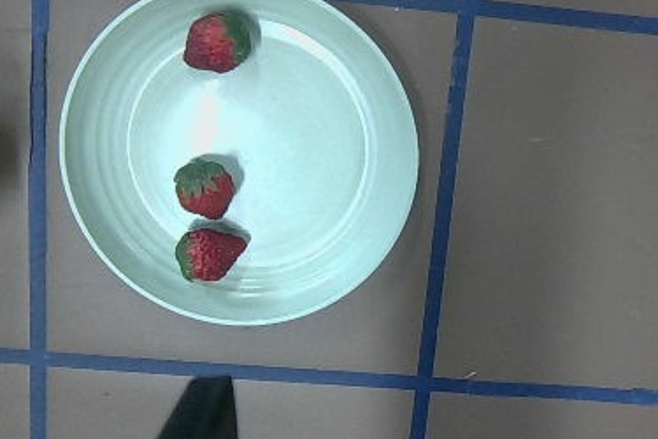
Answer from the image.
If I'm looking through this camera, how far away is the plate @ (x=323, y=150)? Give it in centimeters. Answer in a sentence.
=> Along the camera's viewing axis, the plate @ (x=323, y=150) is 47.6 centimeters out.
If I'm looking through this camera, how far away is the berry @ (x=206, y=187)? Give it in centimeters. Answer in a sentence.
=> Along the camera's viewing axis, the berry @ (x=206, y=187) is 45.8 centimeters out.
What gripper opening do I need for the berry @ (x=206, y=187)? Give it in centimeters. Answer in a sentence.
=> A gripper closing on the berry @ (x=206, y=187) needs an opening of about 3.4 centimeters.
